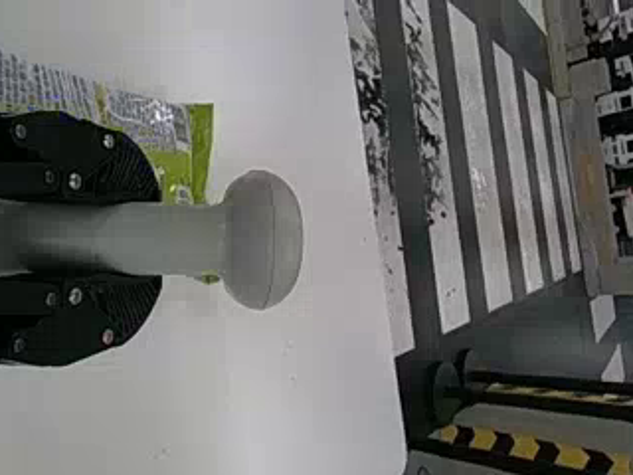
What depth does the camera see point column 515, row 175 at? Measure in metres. 3.86 metres
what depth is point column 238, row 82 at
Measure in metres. 0.47 metres
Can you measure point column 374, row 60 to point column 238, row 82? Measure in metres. 1.95 metres
